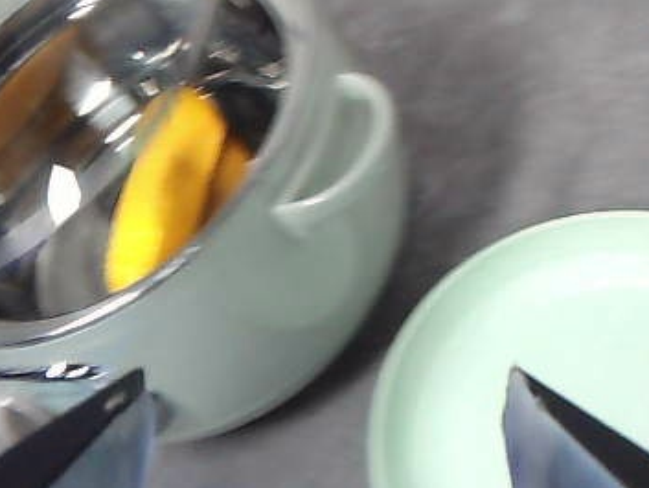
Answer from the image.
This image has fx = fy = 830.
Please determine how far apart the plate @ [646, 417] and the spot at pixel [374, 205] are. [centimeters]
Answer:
Around 14.5 centimetres
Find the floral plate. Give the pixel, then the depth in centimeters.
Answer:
Not in this picture
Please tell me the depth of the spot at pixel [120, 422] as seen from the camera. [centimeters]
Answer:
Around 11.1 centimetres
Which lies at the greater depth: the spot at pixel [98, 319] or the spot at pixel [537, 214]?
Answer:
The spot at pixel [537, 214]
